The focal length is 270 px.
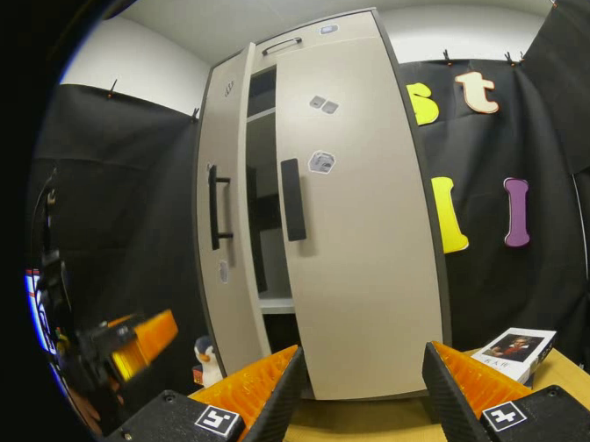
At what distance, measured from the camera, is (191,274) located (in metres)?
0.854

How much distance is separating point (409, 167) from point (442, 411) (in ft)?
1.157

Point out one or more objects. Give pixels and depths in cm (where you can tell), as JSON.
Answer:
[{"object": "small penguin toy", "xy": [204, 355]}, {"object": "book", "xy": [518, 350], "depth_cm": 31.6}]

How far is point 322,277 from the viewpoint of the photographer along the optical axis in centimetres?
36.0

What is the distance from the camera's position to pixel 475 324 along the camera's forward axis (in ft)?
2.301

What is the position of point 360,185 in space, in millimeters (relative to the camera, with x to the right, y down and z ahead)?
(90, -58, 367)

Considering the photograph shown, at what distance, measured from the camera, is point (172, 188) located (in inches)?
33.82

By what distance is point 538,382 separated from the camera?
0.810ft

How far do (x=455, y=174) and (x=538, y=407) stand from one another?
90.3cm

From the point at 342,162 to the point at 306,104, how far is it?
144 mm

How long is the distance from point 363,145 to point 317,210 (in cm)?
13.1

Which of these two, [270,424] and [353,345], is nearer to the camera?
[270,424]

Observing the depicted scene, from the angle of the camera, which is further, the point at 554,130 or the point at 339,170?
the point at 554,130

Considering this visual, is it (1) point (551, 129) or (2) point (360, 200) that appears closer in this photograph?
(2) point (360, 200)

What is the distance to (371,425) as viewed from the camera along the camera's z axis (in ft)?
1.185

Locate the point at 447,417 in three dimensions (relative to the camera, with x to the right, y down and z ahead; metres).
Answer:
(0.059, 0.094, 0.067)

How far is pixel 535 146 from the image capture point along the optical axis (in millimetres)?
658

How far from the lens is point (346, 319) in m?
0.341
